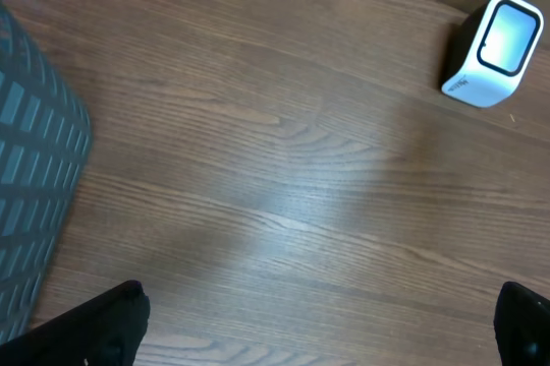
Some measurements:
The grey basket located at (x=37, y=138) lies to the gripper's left.
